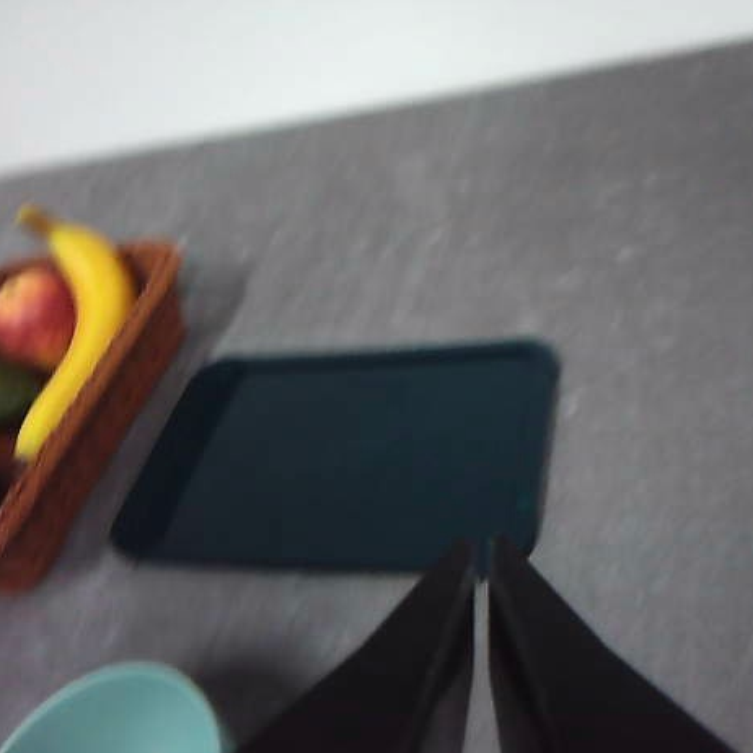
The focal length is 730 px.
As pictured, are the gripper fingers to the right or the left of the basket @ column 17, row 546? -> right
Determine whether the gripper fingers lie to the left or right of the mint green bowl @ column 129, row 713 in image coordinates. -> right
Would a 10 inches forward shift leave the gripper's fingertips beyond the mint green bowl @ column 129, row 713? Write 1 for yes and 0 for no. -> 1
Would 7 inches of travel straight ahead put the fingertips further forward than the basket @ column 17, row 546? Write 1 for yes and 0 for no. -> 0
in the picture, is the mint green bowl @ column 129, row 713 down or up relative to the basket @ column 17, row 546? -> down
